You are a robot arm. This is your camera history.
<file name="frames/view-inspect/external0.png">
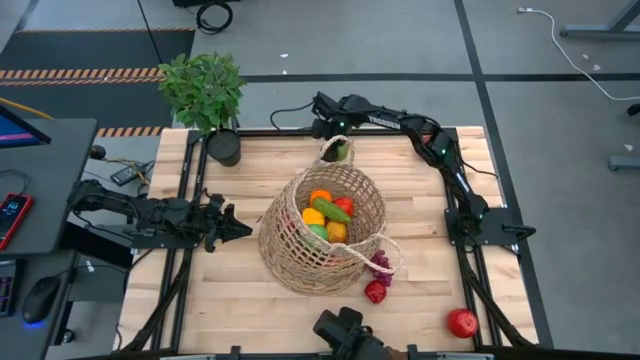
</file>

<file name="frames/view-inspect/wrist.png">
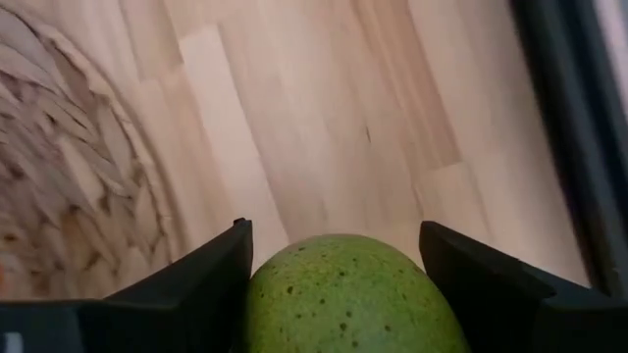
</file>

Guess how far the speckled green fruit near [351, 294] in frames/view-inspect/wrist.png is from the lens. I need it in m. 0.07 m
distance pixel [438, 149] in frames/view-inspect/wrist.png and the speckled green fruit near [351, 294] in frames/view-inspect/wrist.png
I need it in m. 0.10 m
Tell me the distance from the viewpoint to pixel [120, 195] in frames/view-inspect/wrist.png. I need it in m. 0.17 m
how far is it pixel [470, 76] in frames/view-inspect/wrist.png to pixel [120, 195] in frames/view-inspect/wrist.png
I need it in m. 0.19 m
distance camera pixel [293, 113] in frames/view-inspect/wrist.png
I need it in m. 0.16 m
